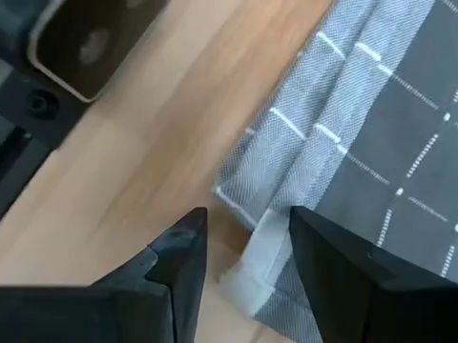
What left-right shift would put the TCP in line with the dark box at pixel (72, 43)?
A) right: 1.7 inches
B) left: 1.7 inches
B
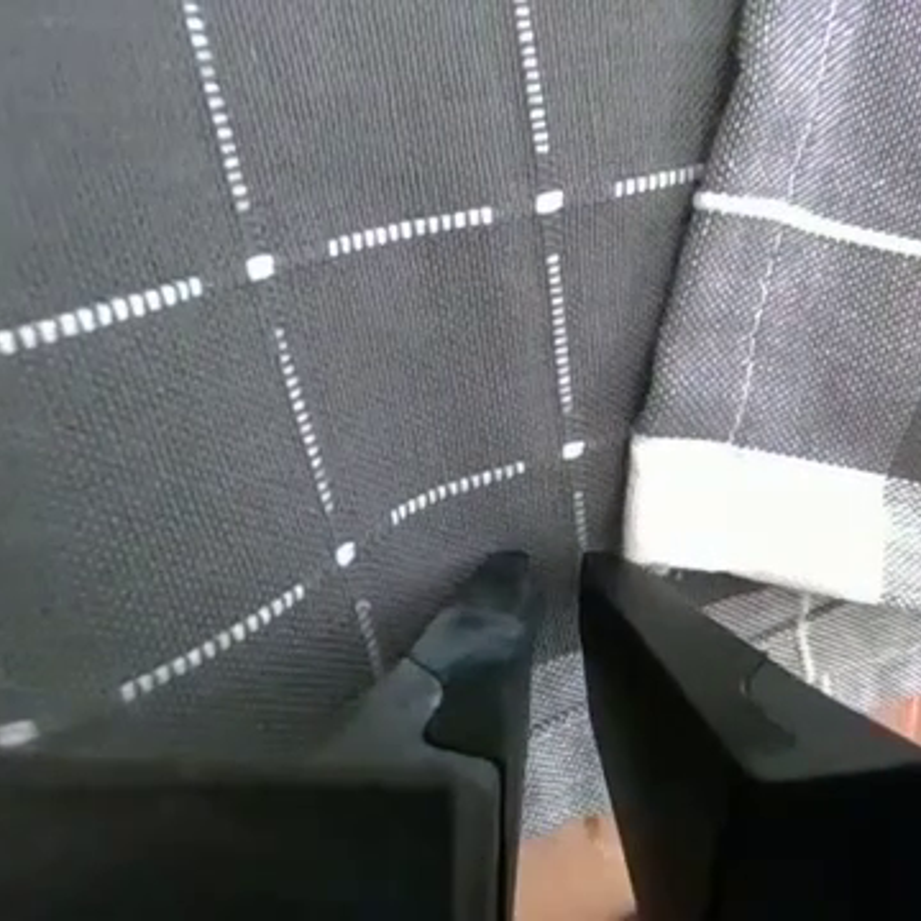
What left-right shift would put the TCP in line with the white hem at pixel (763, 512)?
A) right: 1.2 inches
B) left: 1.2 inches
A
